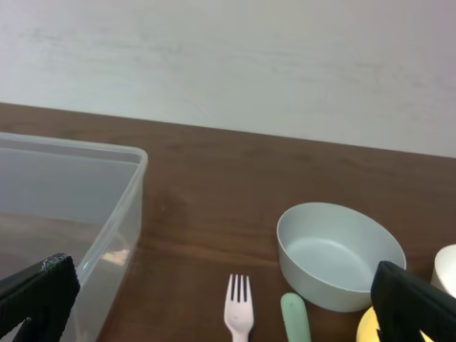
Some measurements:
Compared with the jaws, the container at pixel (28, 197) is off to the left.
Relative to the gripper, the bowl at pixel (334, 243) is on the right.
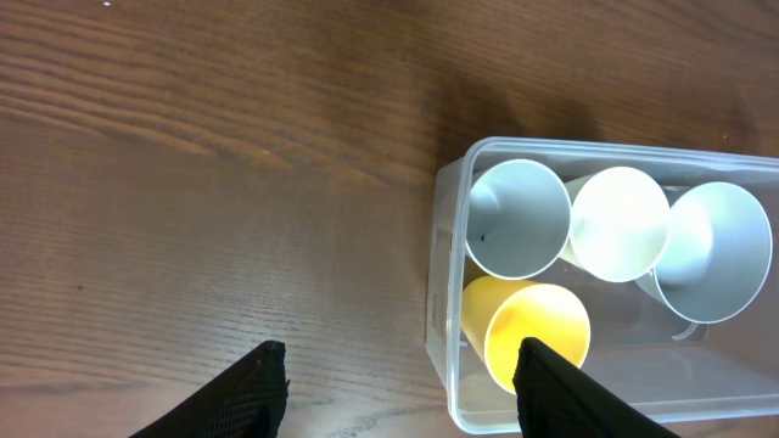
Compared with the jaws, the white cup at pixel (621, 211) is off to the right.
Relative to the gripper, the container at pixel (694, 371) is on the right.
